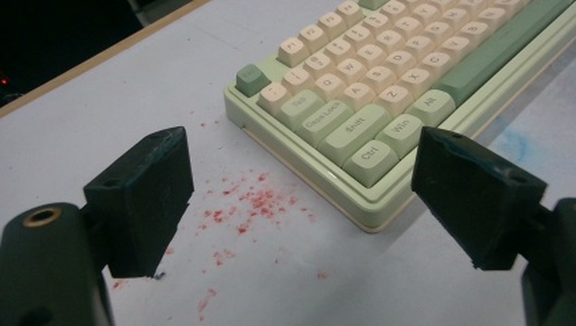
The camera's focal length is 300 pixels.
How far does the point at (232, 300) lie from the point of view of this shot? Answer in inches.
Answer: About 5.7 in.
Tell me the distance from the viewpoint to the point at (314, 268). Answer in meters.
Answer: About 0.144 m.
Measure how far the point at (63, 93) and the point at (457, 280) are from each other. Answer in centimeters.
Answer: About 41.7 cm.
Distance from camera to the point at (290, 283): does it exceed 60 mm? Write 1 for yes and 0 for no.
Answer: 1
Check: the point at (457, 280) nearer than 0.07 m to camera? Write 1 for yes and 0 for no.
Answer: 0
